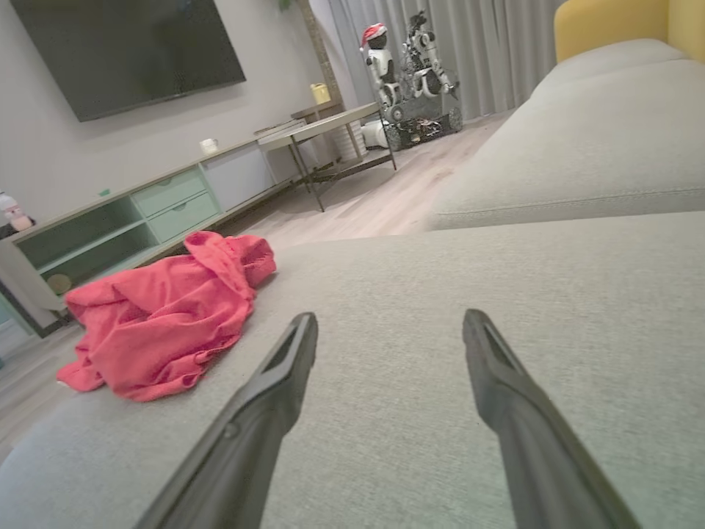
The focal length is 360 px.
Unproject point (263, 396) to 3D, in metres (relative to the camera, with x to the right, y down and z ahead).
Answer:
(-0.019, 0.029, 0.078)

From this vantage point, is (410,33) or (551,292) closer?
(551,292)

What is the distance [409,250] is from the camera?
41.7cm

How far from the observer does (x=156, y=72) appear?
240.4cm

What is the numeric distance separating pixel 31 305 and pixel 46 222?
0.448 metres

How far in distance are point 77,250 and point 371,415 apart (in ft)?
7.064

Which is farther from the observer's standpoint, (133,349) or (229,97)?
(229,97)

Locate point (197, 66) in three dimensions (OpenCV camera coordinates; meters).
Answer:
(-1.040, -1.330, 2.619)

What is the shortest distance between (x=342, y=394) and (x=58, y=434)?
0.310 m

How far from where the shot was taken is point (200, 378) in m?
0.327

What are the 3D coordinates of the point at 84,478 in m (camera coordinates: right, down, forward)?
(-0.207, 0.166, 0.278)

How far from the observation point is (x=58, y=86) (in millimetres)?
2019

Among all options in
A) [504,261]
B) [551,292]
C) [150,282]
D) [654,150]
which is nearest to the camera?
[551,292]

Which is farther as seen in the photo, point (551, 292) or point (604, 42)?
point (604, 42)

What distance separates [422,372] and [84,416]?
34.6 cm

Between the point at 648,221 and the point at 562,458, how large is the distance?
34.3cm

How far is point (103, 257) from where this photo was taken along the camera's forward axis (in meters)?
2.058

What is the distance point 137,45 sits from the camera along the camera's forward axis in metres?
2.320

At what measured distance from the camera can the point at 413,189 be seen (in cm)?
205.9

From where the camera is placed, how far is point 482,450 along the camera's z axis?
0.165 metres

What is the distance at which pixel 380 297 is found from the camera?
0.329 metres

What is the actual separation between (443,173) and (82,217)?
196.6 centimetres

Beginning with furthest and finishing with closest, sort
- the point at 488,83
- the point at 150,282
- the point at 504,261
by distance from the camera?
1. the point at 488,83
2. the point at 150,282
3. the point at 504,261
